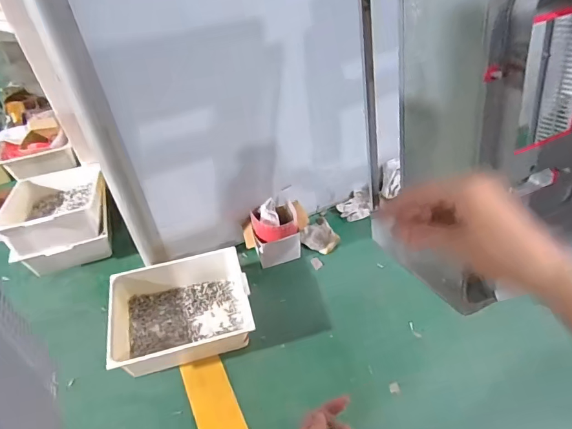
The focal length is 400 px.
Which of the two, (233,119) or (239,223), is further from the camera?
(239,223)

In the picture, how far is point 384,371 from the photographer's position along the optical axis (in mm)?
1013

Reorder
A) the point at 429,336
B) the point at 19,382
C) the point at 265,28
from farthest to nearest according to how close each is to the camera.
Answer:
the point at 429,336, the point at 265,28, the point at 19,382

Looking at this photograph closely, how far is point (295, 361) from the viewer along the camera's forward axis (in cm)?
106.2

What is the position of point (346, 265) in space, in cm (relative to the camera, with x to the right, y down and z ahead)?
(18.6, 15.7, 124.1)

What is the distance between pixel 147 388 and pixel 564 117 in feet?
3.52

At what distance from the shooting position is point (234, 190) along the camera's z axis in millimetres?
1141

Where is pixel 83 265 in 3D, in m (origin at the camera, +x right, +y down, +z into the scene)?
(-0.648, 0.164, 1.292)

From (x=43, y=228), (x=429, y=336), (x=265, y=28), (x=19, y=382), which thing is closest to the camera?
(x=19, y=382)

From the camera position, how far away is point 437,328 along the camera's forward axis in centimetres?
106.5

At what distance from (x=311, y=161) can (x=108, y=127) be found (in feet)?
2.04

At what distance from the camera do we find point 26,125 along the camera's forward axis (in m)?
1.73

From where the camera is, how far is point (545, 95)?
2.341 feet

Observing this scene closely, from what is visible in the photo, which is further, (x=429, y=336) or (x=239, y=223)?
(x=239, y=223)

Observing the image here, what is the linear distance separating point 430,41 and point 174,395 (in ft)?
3.12

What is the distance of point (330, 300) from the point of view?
1.16 m

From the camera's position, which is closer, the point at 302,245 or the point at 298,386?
the point at 298,386

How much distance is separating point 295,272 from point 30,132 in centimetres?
125.2

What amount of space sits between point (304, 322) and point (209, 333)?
0.26 m

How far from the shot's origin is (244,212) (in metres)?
1.21

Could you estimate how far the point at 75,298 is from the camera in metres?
1.28

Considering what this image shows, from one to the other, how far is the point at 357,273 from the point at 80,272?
87.2 cm

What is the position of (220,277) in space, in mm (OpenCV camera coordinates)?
(-198, 192, 1231)
